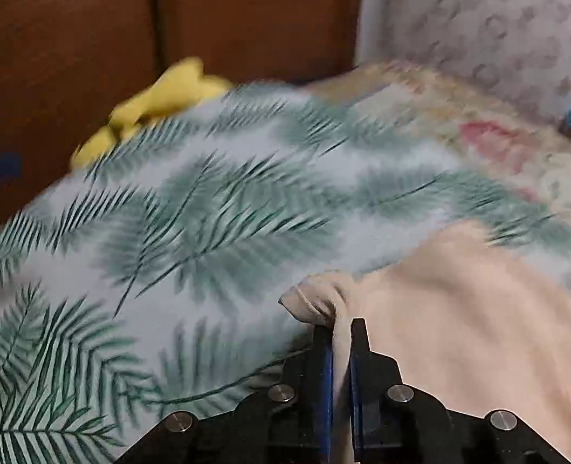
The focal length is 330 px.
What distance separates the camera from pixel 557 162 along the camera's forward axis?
0.85 metres

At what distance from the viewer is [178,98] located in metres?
0.60

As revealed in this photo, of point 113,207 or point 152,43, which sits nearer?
point 113,207

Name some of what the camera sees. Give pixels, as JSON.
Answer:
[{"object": "beige garment", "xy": [498, 335]}]

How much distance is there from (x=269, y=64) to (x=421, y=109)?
531 mm

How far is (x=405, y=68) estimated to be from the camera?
1.25 meters

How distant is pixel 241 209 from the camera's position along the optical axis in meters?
0.29

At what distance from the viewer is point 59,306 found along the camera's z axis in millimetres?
222

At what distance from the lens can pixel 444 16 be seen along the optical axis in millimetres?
1476

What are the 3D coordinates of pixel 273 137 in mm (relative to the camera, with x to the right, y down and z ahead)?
(-15, -107, 375)

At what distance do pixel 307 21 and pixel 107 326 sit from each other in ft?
3.71

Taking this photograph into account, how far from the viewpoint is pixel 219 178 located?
32.2 cm

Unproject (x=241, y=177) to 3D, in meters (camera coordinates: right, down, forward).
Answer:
(-0.043, -0.052, 0.322)

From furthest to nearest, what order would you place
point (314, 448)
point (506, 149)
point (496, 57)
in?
1. point (496, 57)
2. point (506, 149)
3. point (314, 448)

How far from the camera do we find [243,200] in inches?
11.75

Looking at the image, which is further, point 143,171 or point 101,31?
point 101,31

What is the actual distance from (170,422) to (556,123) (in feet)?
6.63

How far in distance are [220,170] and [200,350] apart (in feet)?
0.62
